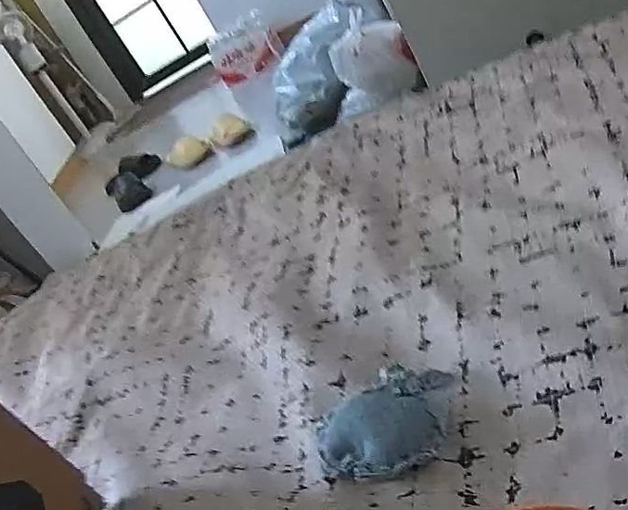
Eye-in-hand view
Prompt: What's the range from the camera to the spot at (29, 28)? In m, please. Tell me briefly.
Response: I'd say 3.03 m.

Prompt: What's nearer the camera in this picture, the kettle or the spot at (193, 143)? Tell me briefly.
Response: I don't see any kettle in this image.

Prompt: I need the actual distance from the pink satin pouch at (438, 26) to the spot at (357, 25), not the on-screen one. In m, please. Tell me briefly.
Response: I don't see any pink satin pouch in this image.

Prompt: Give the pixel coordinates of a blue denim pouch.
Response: (384, 427)

